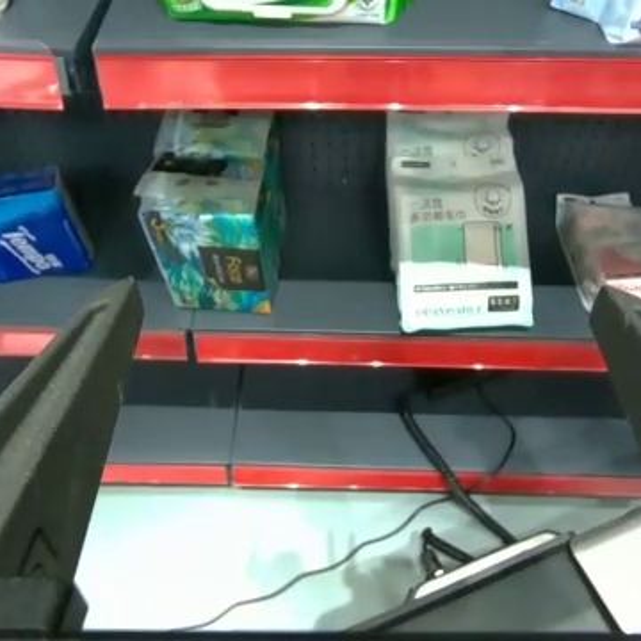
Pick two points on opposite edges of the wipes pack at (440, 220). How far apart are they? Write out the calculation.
Real size ≈ 17.7 cm
Opposite edges: (390, 223), (525, 215)
Apparent size = √((525 − 390)² + (223 − 215)²) = 135 px
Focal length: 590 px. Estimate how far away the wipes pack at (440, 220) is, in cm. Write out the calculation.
Distance from the camera = focal length × real size / apparent size = 590 × 17.7 / 135 = 77.4 cm
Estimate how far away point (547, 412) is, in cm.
111.0
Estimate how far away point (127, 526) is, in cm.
113.6
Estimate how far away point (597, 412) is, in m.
1.107
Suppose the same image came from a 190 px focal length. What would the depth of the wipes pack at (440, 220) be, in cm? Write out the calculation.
Distance from the camera = focal length × real size / apparent size = 190 × 17.7 / 135 = 24.9 cm
